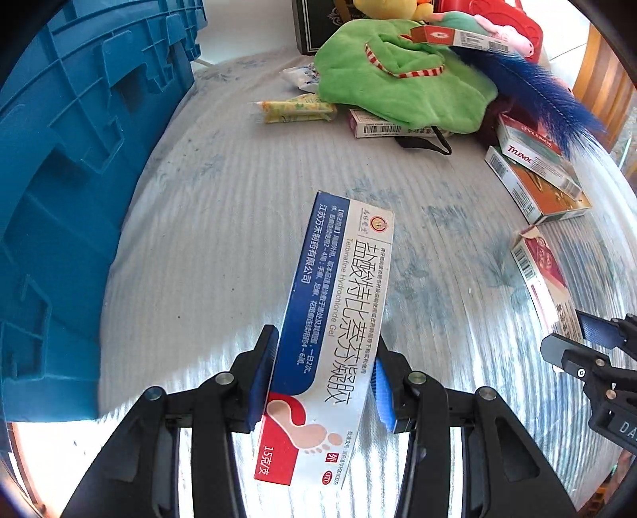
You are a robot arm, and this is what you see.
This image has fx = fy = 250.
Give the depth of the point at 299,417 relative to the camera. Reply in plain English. 0.083 m from the camera.
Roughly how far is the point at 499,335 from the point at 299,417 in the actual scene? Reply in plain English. roughly 0.128 m
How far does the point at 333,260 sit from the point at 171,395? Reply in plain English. Roughly 0.085 m.
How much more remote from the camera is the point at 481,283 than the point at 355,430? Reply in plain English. Looks like 0.050 m.
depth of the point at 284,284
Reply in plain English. Estimated at 0.144 m.
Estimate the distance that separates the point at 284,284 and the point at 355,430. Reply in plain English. Approximately 0.090 m.
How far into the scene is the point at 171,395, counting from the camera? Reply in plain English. 0.068 m or so.
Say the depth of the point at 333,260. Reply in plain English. 0.104 m from the camera.
